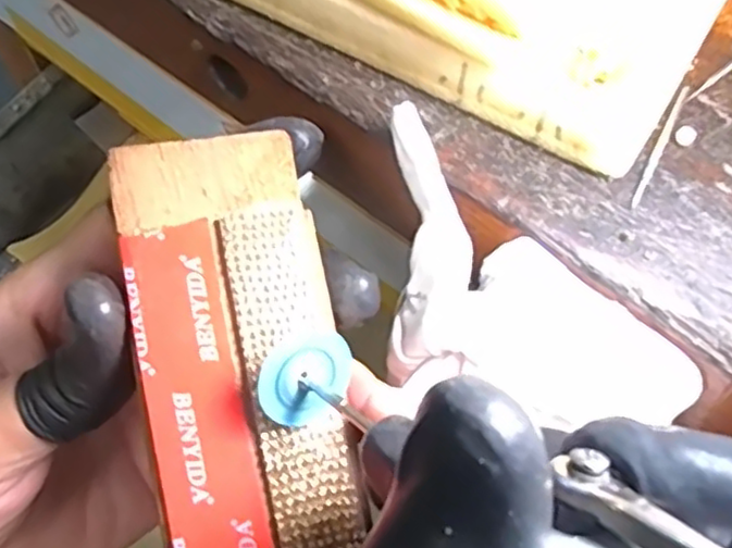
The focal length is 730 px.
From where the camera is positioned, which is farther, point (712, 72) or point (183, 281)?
point (712, 72)

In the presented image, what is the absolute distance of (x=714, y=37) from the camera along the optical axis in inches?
8.10

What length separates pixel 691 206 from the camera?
0.182 meters

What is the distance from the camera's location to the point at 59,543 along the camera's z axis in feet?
0.693

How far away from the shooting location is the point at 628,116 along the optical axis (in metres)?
0.188

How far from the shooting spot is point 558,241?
0.179 m

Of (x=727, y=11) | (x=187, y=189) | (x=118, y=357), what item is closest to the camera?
(x=118, y=357)

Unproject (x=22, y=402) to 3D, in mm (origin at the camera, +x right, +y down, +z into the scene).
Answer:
(-83, 31, 175)

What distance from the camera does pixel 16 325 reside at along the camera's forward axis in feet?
0.638

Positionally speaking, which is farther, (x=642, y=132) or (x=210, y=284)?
(x=642, y=132)

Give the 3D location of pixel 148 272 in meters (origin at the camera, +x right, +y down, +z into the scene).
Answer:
(-0.049, 0.000, 0.163)

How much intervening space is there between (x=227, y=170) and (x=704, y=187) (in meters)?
0.120

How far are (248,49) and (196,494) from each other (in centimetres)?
12.5

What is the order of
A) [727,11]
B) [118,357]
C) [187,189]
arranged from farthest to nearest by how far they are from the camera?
[727,11]
[187,189]
[118,357]

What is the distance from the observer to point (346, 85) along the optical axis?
0.201 meters

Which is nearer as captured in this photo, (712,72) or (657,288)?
(657,288)

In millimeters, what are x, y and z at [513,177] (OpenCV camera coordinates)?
(37, -24, 187)

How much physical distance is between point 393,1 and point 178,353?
0.101 m

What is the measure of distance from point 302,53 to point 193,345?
0.093m

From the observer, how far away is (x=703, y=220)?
18.1 centimetres

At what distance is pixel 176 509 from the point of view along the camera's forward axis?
0.154 meters

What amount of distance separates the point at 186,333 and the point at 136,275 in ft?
0.056
